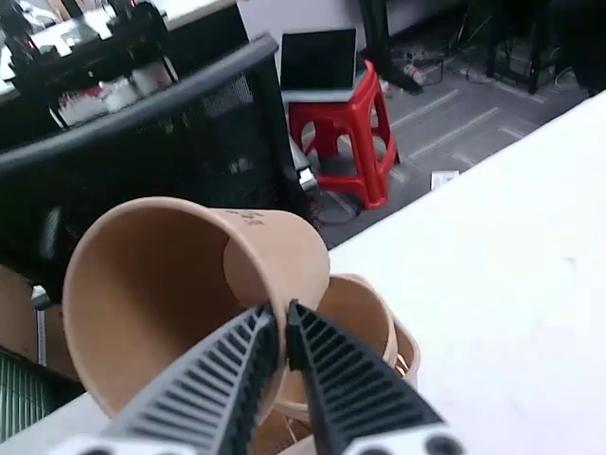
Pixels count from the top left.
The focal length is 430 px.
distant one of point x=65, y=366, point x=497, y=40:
point x=497, y=40
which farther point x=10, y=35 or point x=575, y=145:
point x=10, y=35
